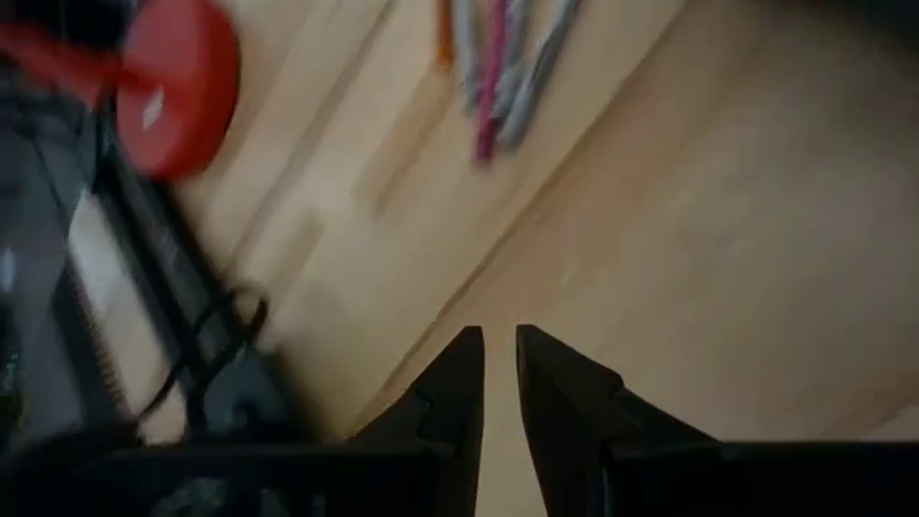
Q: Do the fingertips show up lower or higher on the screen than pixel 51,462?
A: higher
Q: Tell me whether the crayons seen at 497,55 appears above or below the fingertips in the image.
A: above
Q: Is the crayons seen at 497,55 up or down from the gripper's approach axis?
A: up
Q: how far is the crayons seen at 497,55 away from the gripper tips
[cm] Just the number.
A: 14.8
